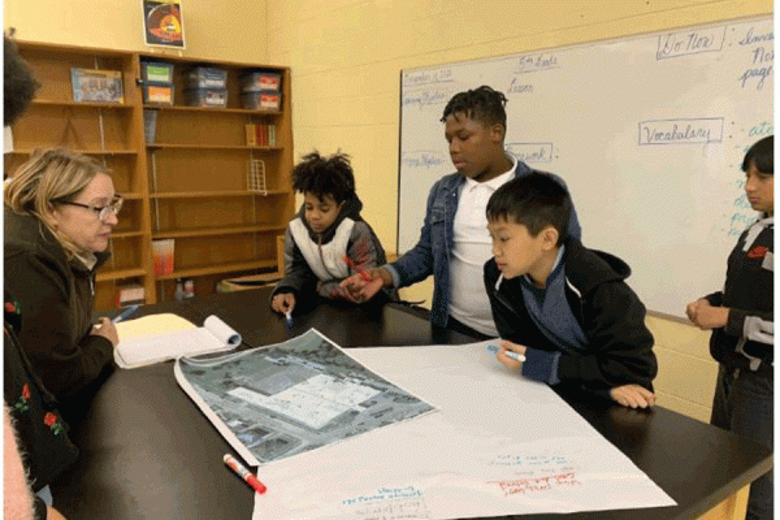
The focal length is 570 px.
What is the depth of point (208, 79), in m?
4.344
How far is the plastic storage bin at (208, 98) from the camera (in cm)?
439.1
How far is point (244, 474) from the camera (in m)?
0.874
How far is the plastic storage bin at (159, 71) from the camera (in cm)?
407.8
